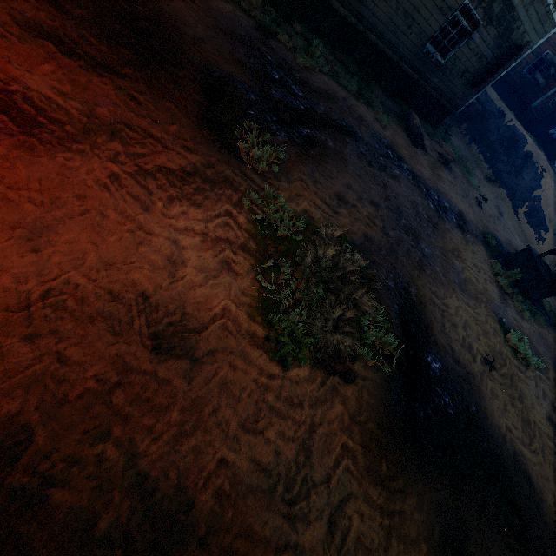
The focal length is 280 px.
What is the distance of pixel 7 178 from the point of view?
2426 millimetres

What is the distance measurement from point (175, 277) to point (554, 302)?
16309 millimetres

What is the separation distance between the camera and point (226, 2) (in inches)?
262

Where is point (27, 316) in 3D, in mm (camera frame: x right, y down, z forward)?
(-1879, 290, 2084)

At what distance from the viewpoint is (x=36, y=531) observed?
1684mm

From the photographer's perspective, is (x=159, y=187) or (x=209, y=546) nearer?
(x=209, y=546)

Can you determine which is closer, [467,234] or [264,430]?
[264,430]

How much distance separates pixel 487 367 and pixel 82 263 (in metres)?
7.16

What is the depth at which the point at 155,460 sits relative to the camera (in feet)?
7.04

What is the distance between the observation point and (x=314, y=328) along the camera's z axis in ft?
11.3

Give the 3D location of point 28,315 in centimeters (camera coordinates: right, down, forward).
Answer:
(-188, 28, 209)

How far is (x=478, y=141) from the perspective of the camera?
17.5 metres

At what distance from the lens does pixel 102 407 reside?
6.90 ft

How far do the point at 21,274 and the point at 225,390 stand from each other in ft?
6.36

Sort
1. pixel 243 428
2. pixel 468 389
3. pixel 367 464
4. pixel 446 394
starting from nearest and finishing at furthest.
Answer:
1. pixel 243 428
2. pixel 367 464
3. pixel 446 394
4. pixel 468 389

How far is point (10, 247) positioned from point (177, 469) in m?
2.21

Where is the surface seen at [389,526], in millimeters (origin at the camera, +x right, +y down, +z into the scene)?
(1183, 2637, 2945)

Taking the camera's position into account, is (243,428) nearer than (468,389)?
Yes

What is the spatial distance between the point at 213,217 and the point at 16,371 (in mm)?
2355

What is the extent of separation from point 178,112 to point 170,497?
14.8ft

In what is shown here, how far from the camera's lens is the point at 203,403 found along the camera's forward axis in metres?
2.51

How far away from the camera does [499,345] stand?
6.55 m

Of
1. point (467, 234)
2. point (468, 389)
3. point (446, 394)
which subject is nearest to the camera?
point (446, 394)
